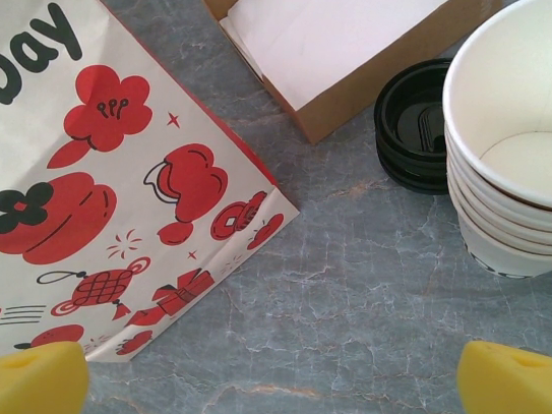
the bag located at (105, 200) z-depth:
8in
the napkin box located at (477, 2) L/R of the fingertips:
right
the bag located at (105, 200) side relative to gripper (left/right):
left
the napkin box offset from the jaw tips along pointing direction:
12in
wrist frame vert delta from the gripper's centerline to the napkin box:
3in up
